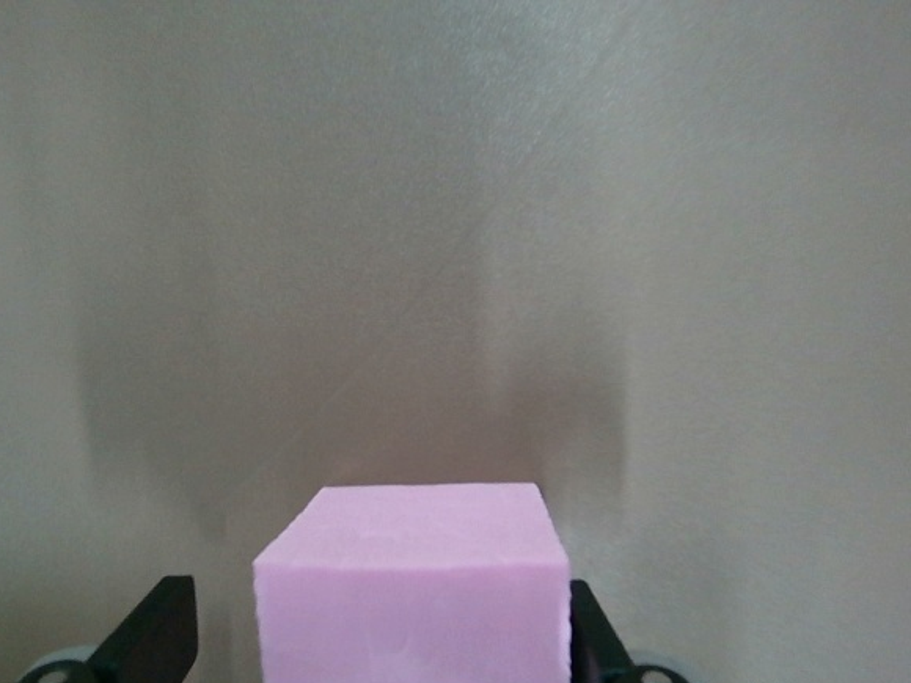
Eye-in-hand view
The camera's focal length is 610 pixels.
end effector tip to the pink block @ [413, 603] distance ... 2 in
